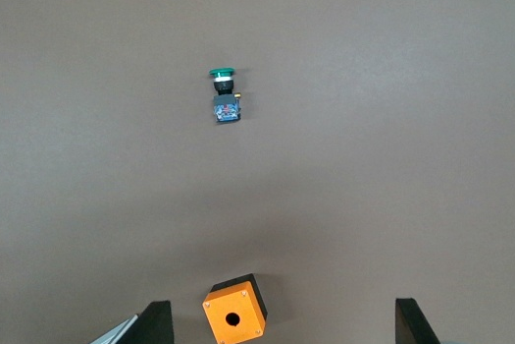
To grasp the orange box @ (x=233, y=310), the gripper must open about 8.5 centimetres.
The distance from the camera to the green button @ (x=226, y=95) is 56.1 centimetres.
